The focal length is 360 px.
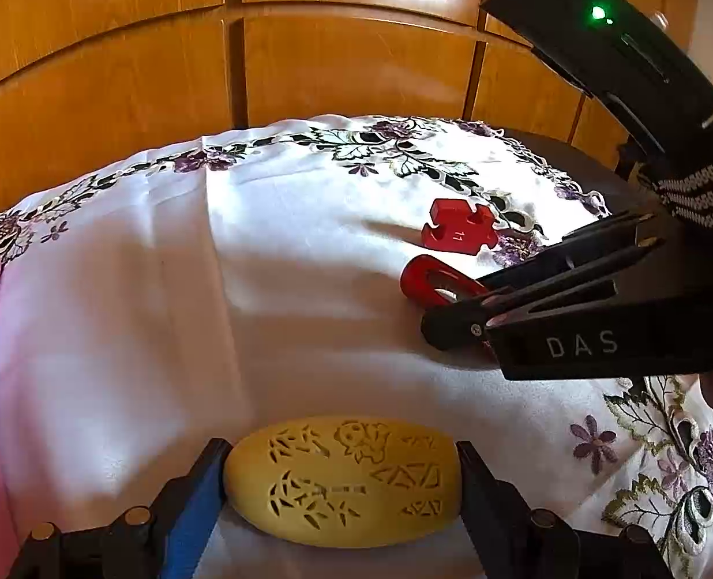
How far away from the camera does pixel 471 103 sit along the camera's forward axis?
541mm

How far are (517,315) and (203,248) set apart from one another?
170mm

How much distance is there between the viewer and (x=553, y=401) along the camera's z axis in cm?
13.7

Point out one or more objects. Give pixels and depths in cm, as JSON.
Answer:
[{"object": "embroidered tablecloth", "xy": [157, 323], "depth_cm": 14.8}, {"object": "yellow carved oval case", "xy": [342, 480], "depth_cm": 8.6}]

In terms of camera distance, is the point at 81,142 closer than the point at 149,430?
No

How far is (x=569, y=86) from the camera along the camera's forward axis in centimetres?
59.4

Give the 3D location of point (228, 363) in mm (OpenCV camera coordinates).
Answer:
(-52, 29, 136)

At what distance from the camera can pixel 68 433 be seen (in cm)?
9.8

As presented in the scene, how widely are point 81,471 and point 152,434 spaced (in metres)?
0.035

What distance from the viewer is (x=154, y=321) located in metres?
0.148

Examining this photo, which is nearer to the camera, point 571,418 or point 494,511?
point 494,511

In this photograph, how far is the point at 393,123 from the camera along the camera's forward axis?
0.410 m

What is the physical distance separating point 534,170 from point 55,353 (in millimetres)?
460

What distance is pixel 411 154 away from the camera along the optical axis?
0.336 metres

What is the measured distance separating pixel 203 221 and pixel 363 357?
142mm

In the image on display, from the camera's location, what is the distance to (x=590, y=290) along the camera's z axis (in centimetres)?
7.5

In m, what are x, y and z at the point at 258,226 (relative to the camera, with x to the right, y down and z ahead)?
(-0.060, -0.041, 0.214)

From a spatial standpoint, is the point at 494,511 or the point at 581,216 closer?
the point at 494,511
